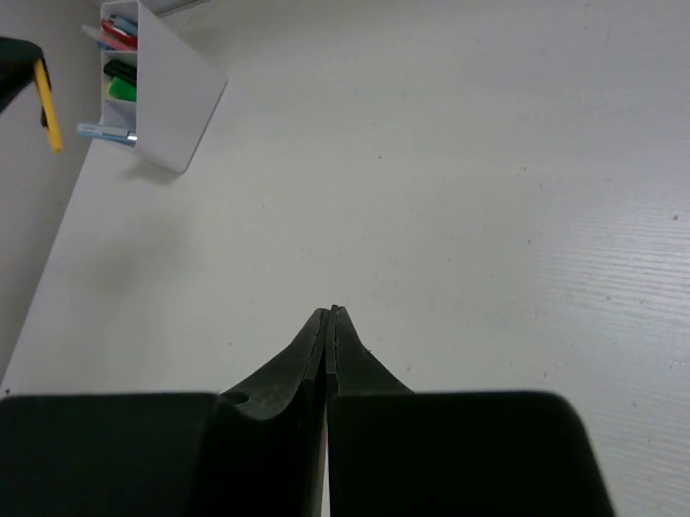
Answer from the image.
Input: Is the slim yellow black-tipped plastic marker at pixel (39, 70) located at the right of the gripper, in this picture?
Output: No.
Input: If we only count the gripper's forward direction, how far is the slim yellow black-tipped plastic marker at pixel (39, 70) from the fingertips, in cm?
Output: That'd be 24.5 centimetres.
